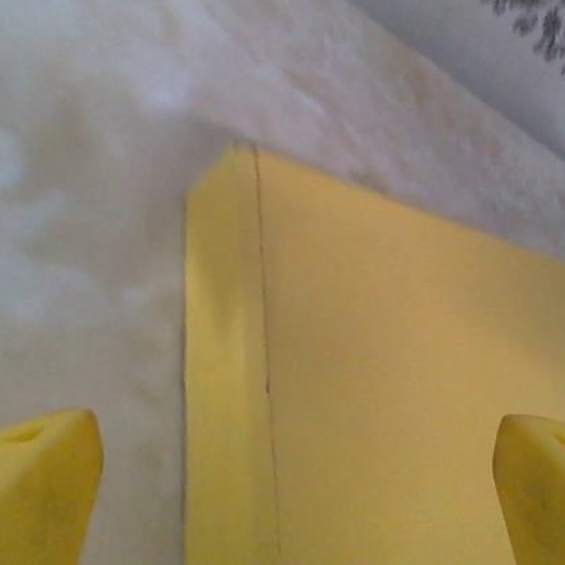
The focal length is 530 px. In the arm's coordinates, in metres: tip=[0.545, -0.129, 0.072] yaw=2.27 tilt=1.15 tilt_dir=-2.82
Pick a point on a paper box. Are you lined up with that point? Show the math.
Paper box: pixel (410, 390)
Spot straight below the gripper: (160, 473)
Offset right in the picture ≈ 0.055 m
Offset up in the picture ≈ 0.024 m
Picture right, in the arm's axes = (cos(yaw), sin(yaw)) = (cos(2.27), sin(2.27)) = (-0.644, 0.765)
Picture up, in the arm's axes = (-sin(yaw), cos(yaw)) = (-0.765, -0.644)
Move = offset right × picture right + offset up × picture up = 0.055 × (-0.644, 0.765) + 0.024 × (-0.765, -0.644) = (-0.054, 0.027) m
Target = tip + move = (0.545, -0.129) + (-0.054, 0.027) = (0.491, -0.102) m
Distance to move = √((-0.054)² + 0.027²) = 0.060 m
Lined up (within 0.02 m)? 0.060 ≥ 0.02, so no
